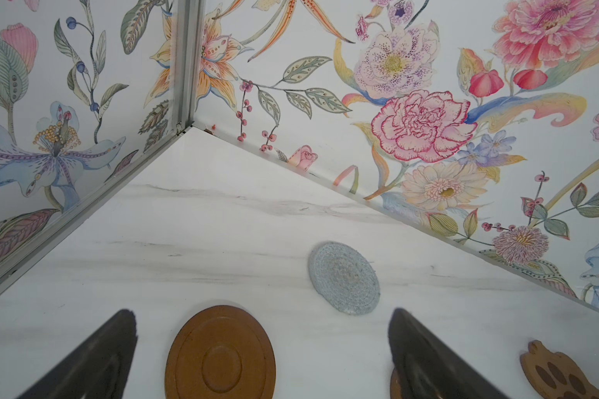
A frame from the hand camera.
[request] Quick one: lateral offset from the jaws to the grey round (inches)?
[reply] 4.8 inches to the right
[request] Robot, how far forward along the gripper's axis is the grey round from your fingertips (inches)?
[reply] 8.4 inches
